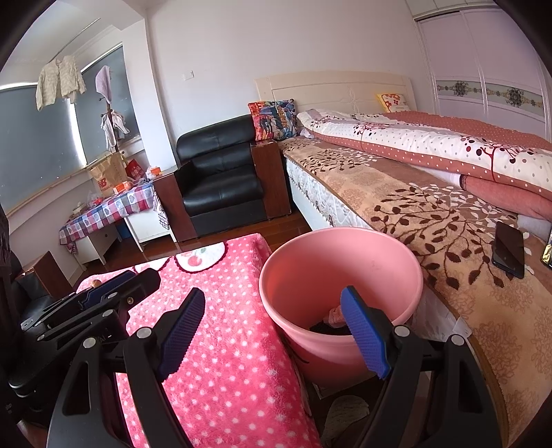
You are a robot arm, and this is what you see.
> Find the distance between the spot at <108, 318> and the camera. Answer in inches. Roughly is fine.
3 in.
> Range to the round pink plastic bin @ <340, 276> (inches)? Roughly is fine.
15 in.
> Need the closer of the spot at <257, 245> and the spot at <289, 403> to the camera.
The spot at <289, 403>.
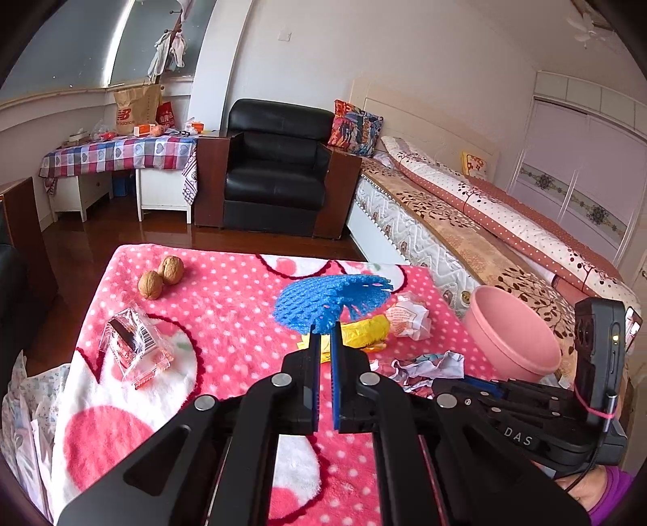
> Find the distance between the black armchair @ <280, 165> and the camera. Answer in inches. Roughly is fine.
57 in.
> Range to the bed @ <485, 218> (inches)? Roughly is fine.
32 in.
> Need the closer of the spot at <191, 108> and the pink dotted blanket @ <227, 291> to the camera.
The pink dotted blanket @ <227, 291>.
